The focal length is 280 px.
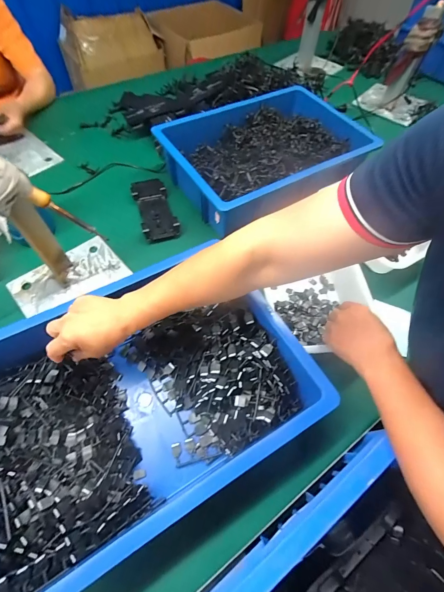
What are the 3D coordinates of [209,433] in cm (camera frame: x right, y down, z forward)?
(-1.8, 20.5, 42.3)

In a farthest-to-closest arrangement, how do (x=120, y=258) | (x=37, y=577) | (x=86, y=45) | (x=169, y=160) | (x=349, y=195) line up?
(x=86, y=45) → (x=169, y=160) → (x=120, y=258) → (x=37, y=577) → (x=349, y=195)

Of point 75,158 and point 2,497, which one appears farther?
point 75,158

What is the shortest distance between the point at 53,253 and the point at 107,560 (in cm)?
45.3

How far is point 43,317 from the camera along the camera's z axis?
39.9cm

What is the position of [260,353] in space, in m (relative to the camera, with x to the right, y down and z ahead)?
(0.056, 0.083, 0.411)

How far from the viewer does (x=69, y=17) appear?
5.856ft

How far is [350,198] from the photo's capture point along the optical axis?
242 millimetres

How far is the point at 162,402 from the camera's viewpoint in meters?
0.451

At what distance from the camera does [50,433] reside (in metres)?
0.372

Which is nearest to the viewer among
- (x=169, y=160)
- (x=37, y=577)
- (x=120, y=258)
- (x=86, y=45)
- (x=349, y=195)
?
(x=349, y=195)

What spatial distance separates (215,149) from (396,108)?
68.6 centimetres

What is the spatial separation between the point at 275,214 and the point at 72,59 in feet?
8.122

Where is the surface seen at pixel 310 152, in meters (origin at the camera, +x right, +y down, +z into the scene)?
(0.200, -0.325, 0.643)

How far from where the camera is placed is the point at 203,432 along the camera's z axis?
0.428 metres

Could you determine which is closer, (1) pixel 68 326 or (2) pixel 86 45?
(1) pixel 68 326

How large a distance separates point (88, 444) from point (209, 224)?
0.470 metres

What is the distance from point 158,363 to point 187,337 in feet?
0.218

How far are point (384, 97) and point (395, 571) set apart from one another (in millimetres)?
1210

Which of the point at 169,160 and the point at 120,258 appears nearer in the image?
the point at 120,258

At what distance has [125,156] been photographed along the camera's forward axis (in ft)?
2.543

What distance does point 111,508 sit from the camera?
1.148 ft

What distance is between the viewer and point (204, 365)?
42.5 centimetres
